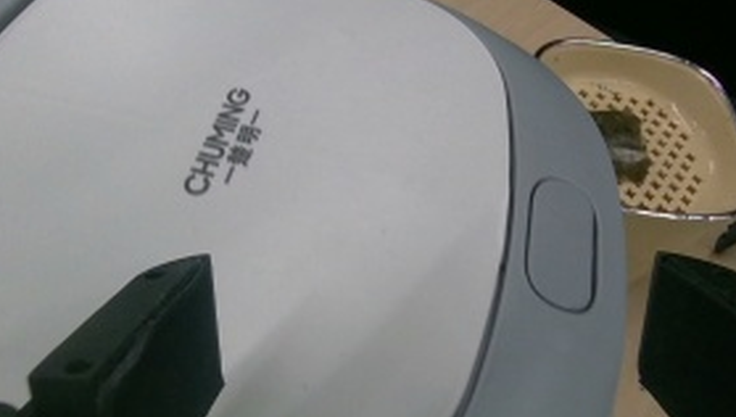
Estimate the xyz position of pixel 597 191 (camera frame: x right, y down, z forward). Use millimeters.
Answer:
(67, -5, 168)

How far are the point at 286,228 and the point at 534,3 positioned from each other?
0.56 metres

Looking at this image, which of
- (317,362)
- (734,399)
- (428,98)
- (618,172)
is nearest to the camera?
(734,399)

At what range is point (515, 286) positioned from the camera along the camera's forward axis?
5.67 inches

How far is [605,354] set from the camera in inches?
5.56

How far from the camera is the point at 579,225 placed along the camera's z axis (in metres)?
0.16

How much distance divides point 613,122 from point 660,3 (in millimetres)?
1011

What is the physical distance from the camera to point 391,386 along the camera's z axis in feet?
0.41

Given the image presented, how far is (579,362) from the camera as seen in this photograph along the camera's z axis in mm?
137

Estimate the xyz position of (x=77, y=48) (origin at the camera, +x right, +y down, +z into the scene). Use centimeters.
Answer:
(-8.3, -4.5, 16.7)

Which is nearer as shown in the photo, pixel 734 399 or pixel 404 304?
pixel 734 399

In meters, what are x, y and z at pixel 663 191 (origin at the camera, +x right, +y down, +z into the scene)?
(0.189, -0.011, 0.364)

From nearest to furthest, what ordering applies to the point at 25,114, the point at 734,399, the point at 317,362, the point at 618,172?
the point at 734,399 → the point at 317,362 → the point at 25,114 → the point at 618,172

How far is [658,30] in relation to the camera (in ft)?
4.17

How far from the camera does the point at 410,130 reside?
0.17 metres

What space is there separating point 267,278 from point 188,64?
73 millimetres

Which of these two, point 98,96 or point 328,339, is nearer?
point 328,339

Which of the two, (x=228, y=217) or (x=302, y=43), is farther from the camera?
(x=302, y=43)

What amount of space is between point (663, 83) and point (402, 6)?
28.2 cm

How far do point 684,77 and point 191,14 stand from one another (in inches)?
13.58

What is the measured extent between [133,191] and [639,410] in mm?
376

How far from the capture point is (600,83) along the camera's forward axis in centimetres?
40.9

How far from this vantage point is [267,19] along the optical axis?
18.7 cm
